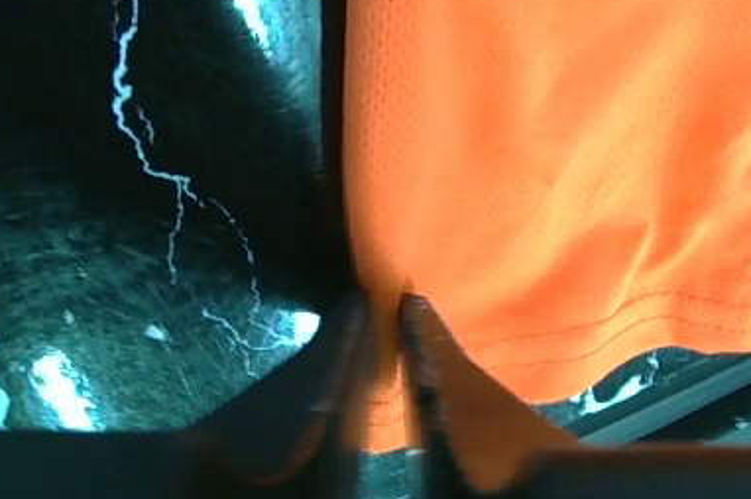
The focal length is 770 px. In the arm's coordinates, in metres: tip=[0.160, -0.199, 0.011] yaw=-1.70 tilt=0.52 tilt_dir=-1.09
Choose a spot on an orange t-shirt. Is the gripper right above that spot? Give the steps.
Orange t-shirt: pixel (685, 20)
Going straight down, the gripper lands at: (382, 312)
Gap right in the picture: about 0.062 m
Gap up in the picture: about 0.050 m
Picture right, in the arm's axes = (cos(yaw), sin(yaw)) = (cos(-1.70), sin(-1.70)) = (-0.129, -0.992)
Picture up, in the arm's axes = (-sin(yaw), cos(yaw)) = (0.992, -0.129)
Move = gap right * picture right + gap up * picture up = 0.062 * (-0.129, -0.992) + 0.050 * (0.992, -0.129) = (0.042, -0.068) m
New position = tip + move = (0.160, -0.199) + (0.042, -0.068) = (0.202, -0.267) m
Length of the move = sqrt(0.042^2 + (-0.068)^2) = 0.080 m
Lined up (within 0.02 m)? 0.080 >= 0.02, so no
